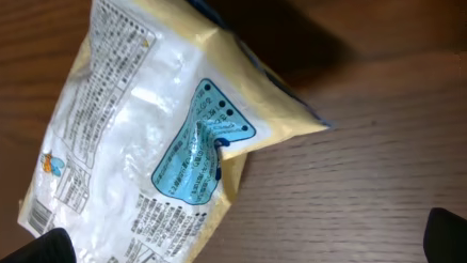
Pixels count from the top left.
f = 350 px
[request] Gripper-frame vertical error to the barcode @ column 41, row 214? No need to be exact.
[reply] The gripper should go 3 in down.
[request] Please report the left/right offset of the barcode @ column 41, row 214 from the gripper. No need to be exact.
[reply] Maybe 5 in left.
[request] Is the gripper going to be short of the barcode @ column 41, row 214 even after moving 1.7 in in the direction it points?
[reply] yes
